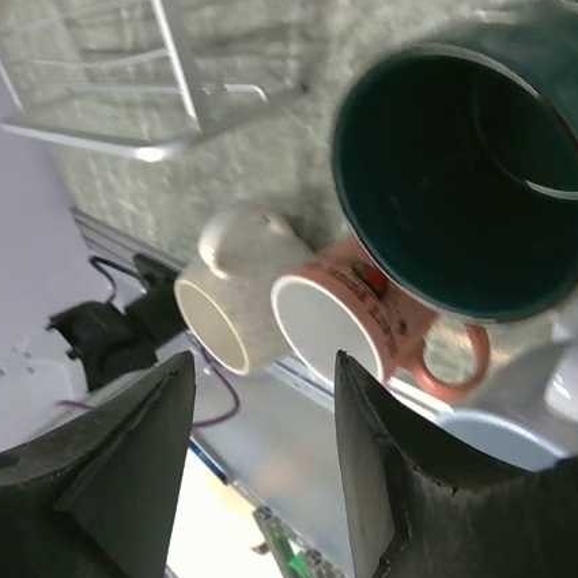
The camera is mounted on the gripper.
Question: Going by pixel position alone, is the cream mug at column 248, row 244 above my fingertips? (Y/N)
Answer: Y.

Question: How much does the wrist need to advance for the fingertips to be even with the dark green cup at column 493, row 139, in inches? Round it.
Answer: Projected onto the approach axis, the distance from the fingertips to the dark green cup at column 493, row 139 comes to 4 inches.

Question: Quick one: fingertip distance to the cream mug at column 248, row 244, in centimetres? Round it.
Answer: Distance from the claw tips to the cream mug at column 248, row 244 is estimated at 20 centimetres.

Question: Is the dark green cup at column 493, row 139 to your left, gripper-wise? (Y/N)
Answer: N

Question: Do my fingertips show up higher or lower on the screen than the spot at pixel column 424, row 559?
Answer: In the photo, the fingertips appear higher than the spot at pixel column 424, row 559.

